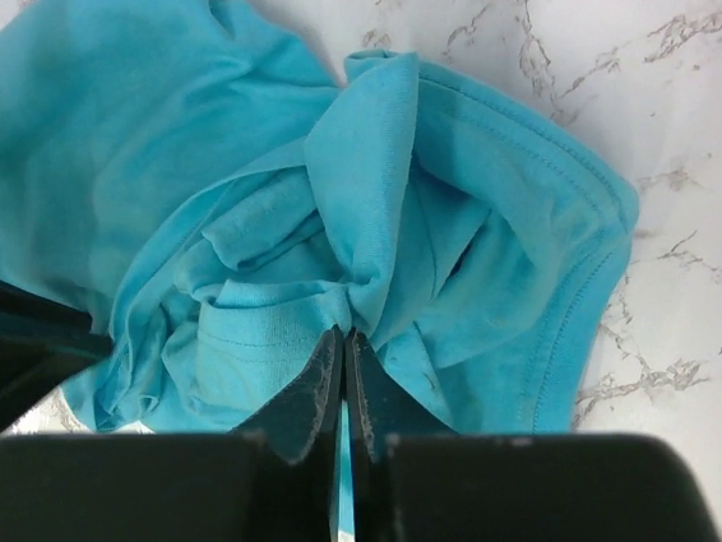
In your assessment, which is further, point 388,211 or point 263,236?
point 263,236

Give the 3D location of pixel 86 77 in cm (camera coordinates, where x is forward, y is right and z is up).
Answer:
(23.2, -13.0, 9.2)

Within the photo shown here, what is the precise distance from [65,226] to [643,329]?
0.286 metres

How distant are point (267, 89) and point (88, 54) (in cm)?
8.6

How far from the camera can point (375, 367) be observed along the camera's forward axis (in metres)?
0.111

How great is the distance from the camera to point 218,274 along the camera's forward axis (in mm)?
211

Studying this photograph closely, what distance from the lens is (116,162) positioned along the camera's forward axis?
9.57 inches

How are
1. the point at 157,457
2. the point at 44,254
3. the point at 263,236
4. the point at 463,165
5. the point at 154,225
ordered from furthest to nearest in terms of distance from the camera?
the point at 44,254, the point at 154,225, the point at 263,236, the point at 463,165, the point at 157,457

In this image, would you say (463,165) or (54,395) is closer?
(463,165)

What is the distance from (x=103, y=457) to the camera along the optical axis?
33mm

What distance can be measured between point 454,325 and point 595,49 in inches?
4.83

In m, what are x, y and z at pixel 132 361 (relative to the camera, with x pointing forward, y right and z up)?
(0.249, -0.116, -0.046)

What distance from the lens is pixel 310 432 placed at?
0.252 feet

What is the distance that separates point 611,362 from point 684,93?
113 millimetres

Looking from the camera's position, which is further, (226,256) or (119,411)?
(119,411)

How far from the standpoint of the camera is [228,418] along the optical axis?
0.221 meters

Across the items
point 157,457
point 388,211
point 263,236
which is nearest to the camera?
point 157,457

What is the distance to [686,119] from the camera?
0.633 ft

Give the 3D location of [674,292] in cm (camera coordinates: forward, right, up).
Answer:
(20.7, 13.0, -0.9)

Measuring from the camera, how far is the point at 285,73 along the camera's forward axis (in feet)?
0.718

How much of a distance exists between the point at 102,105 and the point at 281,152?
3.86 inches

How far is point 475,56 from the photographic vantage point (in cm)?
20.6

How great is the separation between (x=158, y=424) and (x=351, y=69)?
20.5 cm
